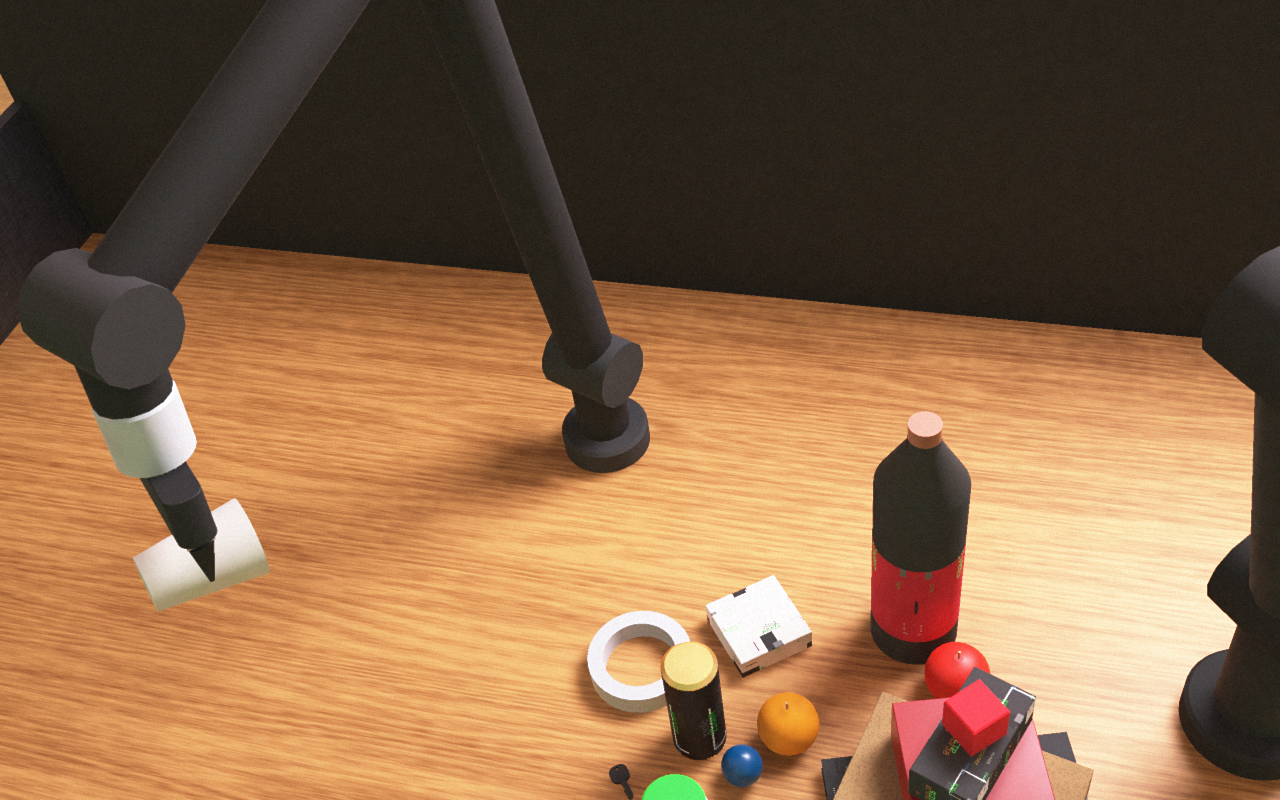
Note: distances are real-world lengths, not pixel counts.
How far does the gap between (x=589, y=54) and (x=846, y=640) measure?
72.7 cm

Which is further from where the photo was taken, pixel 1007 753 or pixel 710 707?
pixel 710 707

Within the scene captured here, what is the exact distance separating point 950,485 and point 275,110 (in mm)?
650

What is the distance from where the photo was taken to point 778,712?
1.300 meters

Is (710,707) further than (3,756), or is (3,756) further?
(3,756)

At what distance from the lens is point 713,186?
168.1 cm

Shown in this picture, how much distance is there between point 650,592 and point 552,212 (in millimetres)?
432

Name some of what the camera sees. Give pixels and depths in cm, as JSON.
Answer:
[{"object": "key", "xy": [621, 778], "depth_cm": 132.7}]

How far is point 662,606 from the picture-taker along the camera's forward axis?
146.6 cm

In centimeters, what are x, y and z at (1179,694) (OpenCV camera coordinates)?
(52.4, 28.6, 132.7)

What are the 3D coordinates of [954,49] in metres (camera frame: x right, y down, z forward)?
(0.336, -0.375, 1.461)

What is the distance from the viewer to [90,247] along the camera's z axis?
6.662 feet

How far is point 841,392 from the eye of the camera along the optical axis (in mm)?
1656

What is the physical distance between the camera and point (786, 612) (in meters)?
1.411

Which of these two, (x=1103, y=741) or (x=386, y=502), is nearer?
(x=1103, y=741)

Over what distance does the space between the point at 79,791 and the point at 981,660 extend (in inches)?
35.95

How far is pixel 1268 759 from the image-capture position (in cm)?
123.4

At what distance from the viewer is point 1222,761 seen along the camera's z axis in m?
1.257
